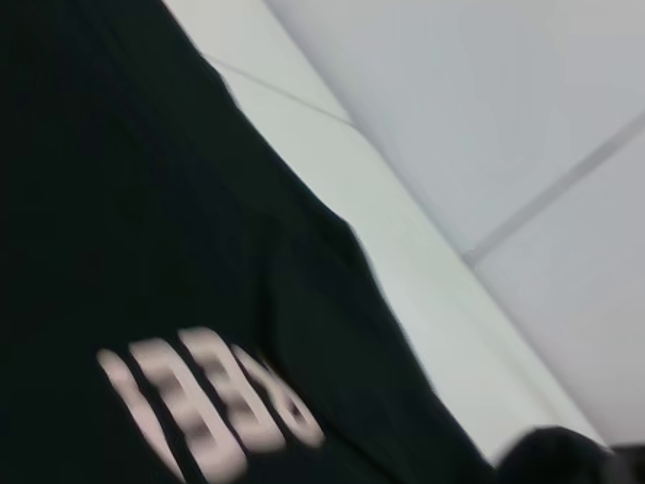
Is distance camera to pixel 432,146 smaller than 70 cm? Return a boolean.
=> false
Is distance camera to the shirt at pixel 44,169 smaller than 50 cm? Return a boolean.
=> true
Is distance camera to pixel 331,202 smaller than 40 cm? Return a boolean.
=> false
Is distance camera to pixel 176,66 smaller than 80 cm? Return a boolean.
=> true
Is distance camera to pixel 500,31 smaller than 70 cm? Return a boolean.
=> false
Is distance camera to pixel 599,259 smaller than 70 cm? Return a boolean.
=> false
